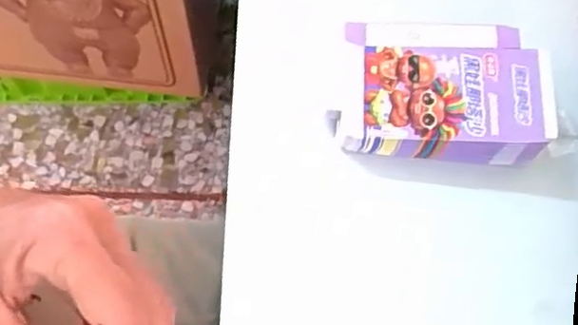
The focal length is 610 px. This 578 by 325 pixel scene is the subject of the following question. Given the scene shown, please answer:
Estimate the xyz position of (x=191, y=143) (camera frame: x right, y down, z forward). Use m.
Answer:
(-0.177, -0.034, 1.117)

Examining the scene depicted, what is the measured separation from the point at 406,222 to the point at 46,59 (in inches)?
27.33

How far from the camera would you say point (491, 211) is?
398 mm

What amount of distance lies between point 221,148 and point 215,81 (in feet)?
0.493

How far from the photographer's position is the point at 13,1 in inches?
31.11

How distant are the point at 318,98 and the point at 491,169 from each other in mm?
124

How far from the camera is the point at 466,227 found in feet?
1.292

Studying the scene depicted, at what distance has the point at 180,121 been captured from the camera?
113.4 cm

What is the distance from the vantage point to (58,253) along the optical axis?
21.6 cm

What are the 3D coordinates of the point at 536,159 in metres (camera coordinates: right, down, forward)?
(0.163, -0.002, 0.405)

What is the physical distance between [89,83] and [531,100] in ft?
2.369

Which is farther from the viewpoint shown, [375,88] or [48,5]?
[48,5]

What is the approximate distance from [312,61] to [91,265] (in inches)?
10.12

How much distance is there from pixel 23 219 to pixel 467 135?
0.871 feet

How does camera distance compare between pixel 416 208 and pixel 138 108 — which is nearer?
pixel 416 208

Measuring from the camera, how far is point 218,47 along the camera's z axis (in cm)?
116.4

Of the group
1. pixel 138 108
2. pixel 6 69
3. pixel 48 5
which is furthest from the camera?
pixel 138 108

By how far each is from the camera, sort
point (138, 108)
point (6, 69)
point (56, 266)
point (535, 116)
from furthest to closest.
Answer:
point (138, 108)
point (6, 69)
point (535, 116)
point (56, 266)

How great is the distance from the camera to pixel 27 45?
0.880 meters

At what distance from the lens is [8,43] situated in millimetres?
879

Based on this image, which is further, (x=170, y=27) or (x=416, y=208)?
(x=170, y=27)

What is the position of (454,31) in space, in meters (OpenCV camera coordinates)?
(0.110, -0.087, 0.407)

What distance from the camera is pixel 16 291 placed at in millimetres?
227
